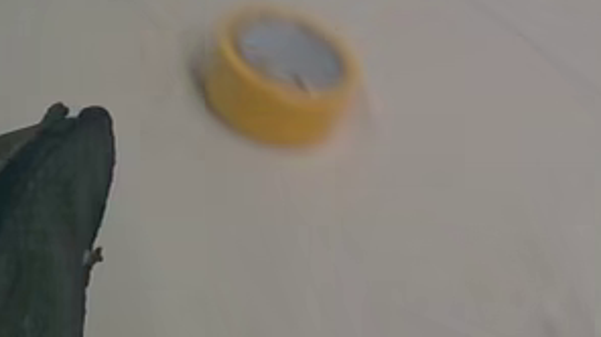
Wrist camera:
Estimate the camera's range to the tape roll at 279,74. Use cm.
24.0

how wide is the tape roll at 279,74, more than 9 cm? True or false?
false

